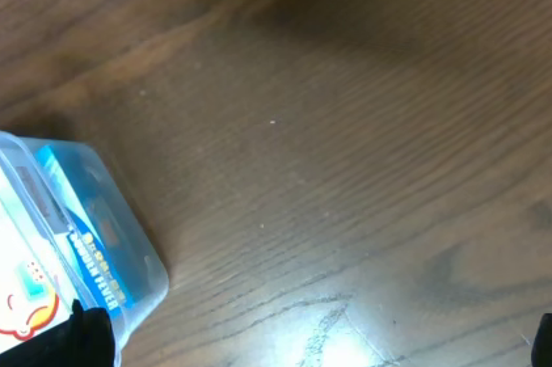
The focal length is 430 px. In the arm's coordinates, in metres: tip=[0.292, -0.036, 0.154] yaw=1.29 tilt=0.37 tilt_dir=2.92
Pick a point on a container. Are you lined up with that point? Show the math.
Container: at (28, 240)
Spot straight below the gripper: (330, 231)
Offset right in the picture ≈ -0.142 m
Offset up in the picture ≈ 0.004 m
Picture right, in the arm's axes = (cos(yaw), sin(yaw)) = (cos(1.29), sin(1.29)) = (0.277, 0.961)
Picture up, in the arm's axes = (-sin(yaw), cos(yaw)) = (-0.961, 0.277)
Move = offset right × picture right + offset up × picture up = -0.142 × (0.277, 0.961) + 0.004 × (-0.961, 0.277) = (-0.043, -0.135) m
Goal = tip + move = (0.292, -0.036) + (-0.043, -0.135) = (0.249, -0.171) m
Distance to move = √((-0.043)² + (-0.135)²) = 0.142 m
Lined up (within 0.02 m)? 0.142 ≥ 0.02, so no
